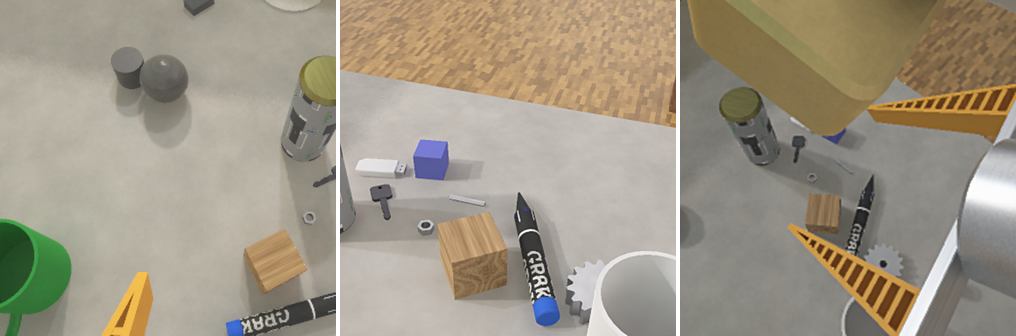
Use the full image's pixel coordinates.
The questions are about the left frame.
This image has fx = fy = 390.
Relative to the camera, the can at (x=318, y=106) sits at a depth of 32.4 cm.
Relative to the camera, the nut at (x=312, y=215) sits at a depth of 40.7 cm.
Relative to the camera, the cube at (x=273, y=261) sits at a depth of 36.0 cm.
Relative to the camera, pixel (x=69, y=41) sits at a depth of 54.2 cm.
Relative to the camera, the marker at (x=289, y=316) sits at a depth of 36.4 cm.
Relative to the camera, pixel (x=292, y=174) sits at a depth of 43.3 cm.
